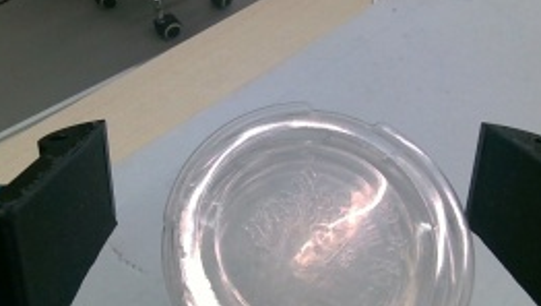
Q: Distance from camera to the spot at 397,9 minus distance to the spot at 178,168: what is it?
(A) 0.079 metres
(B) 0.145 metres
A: (A)
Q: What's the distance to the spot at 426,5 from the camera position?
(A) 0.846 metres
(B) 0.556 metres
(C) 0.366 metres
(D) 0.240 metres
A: (C)
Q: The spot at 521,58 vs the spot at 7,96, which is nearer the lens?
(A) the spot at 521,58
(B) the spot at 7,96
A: (A)
